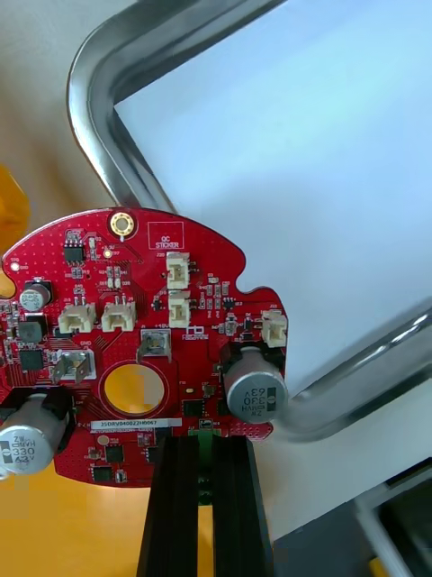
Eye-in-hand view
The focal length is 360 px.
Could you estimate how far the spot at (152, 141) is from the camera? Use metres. 0.191 metres
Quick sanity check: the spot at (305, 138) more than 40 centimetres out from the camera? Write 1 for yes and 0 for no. 0
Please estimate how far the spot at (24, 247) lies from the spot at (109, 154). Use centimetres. 8.6 centimetres
